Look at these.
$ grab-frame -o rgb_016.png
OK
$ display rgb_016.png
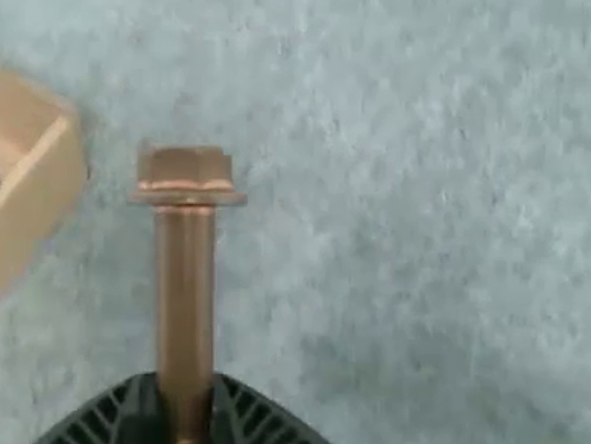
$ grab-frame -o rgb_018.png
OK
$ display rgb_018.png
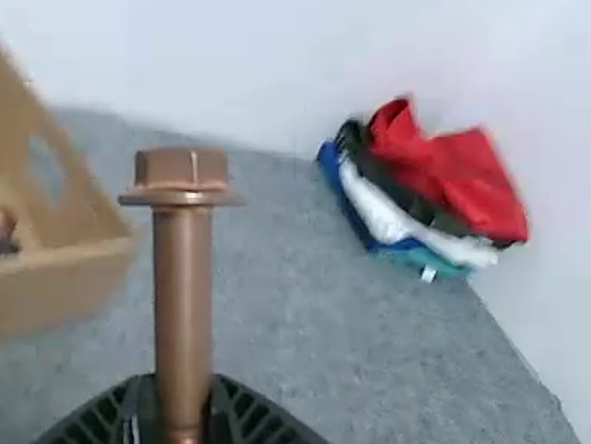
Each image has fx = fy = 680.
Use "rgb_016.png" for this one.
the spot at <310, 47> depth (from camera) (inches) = 17.4
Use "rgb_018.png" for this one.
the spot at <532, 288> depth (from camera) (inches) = 28.2
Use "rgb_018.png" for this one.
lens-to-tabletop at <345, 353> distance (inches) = 21.0
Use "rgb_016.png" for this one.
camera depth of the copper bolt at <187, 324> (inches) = 4.5
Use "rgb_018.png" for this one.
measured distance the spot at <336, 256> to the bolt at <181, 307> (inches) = 20.5
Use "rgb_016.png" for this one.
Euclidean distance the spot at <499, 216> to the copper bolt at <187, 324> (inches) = 12.9
